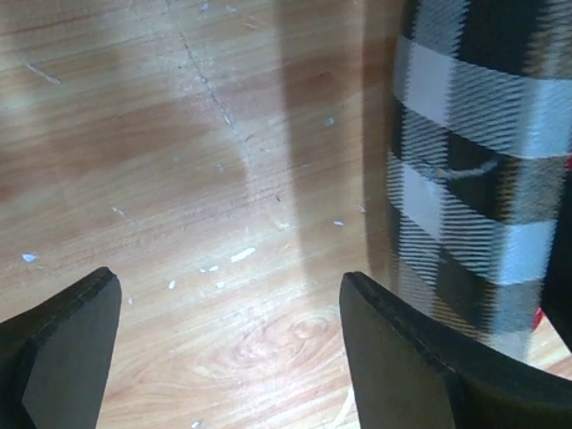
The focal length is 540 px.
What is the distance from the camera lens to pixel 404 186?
171 millimetres

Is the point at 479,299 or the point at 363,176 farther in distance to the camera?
the point at 363,176

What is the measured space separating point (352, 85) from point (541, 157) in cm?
6.4

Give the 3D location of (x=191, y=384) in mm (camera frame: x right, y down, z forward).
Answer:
(-37, 65, 205)

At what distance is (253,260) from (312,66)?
69mm

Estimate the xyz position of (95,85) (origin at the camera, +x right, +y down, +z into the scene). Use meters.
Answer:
(-0.052, -0.035, 0.141)

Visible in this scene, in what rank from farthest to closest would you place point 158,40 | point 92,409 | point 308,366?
point 308,366, point 158,40, point 92,409

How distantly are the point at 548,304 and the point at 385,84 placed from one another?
84mm

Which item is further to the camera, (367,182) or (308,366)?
(308,366)

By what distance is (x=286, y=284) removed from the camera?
0.668 feet

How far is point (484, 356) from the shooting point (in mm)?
91

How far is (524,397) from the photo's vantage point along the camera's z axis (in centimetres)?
6.6

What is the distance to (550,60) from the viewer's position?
0.127 meters

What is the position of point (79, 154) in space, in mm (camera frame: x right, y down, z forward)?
(-59, -17, 148)

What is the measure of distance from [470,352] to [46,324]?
0.074 metres

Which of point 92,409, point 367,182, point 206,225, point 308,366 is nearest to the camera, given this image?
point 92,409

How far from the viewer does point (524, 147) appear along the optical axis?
0.445 feet

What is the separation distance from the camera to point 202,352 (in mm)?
201

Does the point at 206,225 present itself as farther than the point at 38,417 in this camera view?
Yes

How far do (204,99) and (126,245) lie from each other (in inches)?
2.05

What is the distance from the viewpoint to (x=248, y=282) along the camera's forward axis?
0.640 feet

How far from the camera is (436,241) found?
0.164 m

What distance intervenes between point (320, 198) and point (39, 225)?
9.4 centimetres
